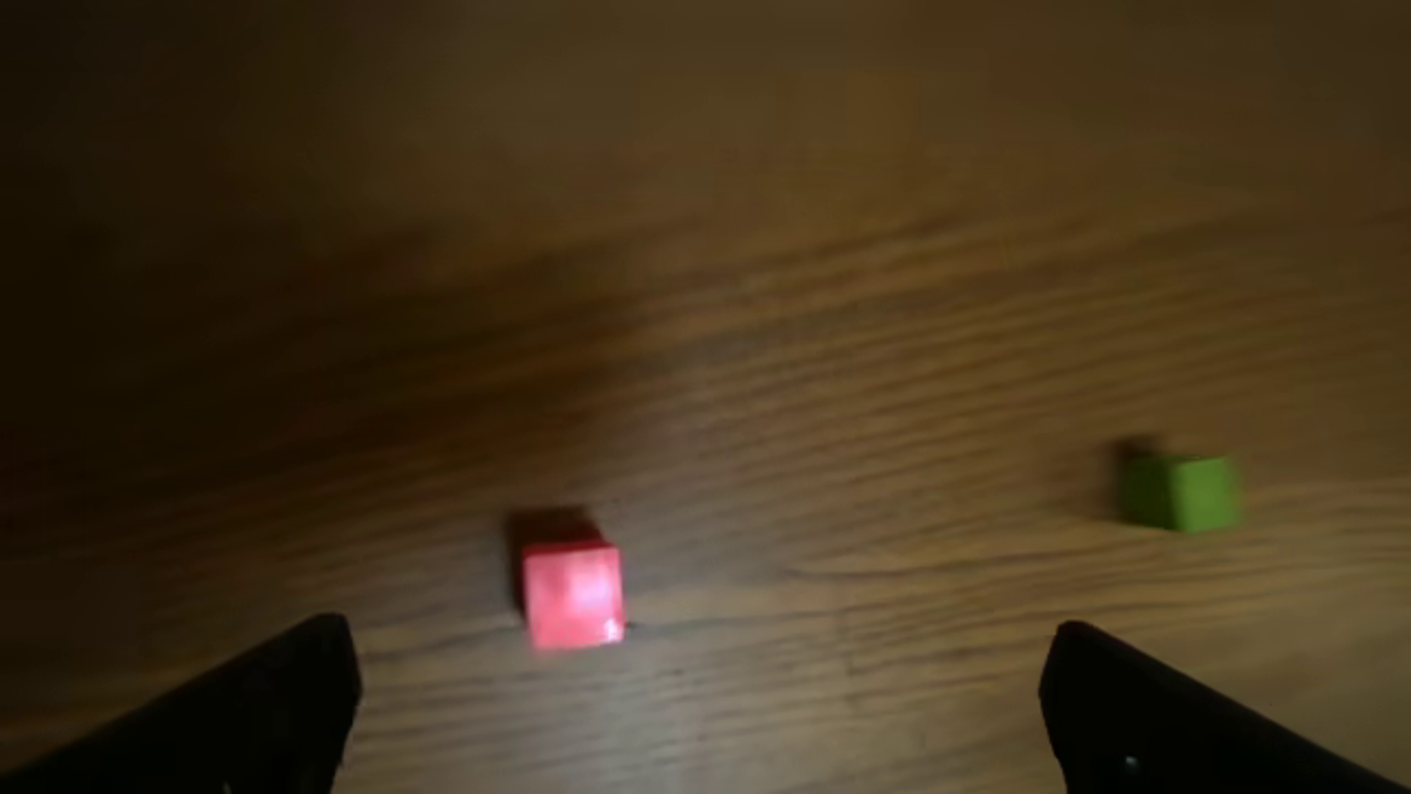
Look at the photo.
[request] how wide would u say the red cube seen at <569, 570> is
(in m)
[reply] About 0.027 m
